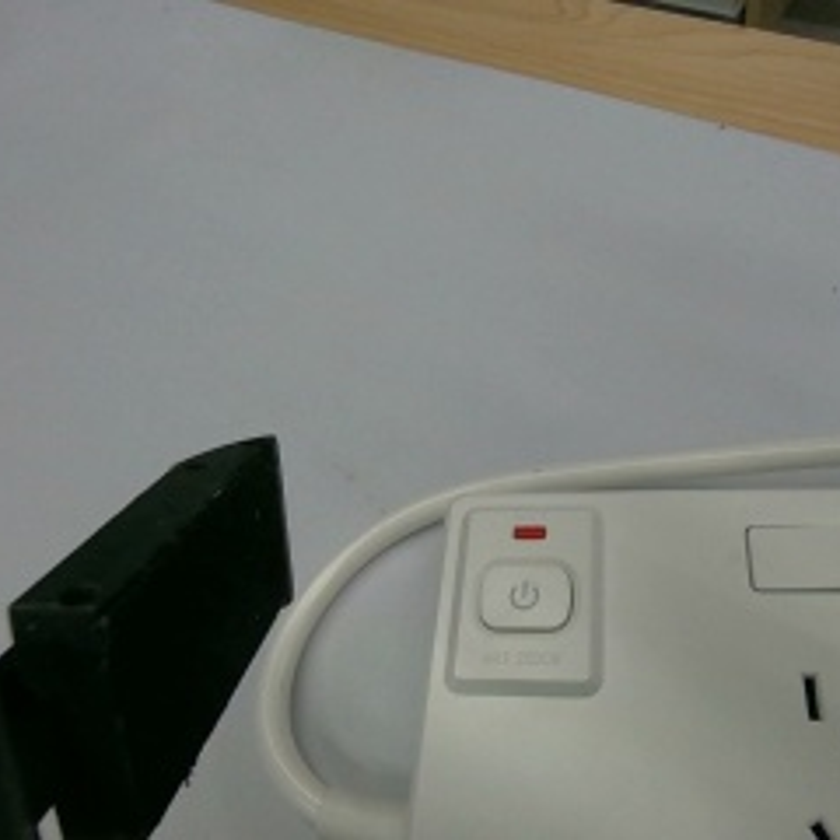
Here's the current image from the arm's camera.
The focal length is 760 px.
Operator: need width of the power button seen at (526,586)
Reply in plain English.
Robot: The power button seen at (526,586) is roughly 0.7in across.
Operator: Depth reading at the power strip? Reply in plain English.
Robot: The photo places the power strip at a depth of 5.3in.
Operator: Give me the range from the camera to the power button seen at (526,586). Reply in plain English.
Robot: In camera coordinates, the power button seen at (526,586) has a depth of 5.8in.
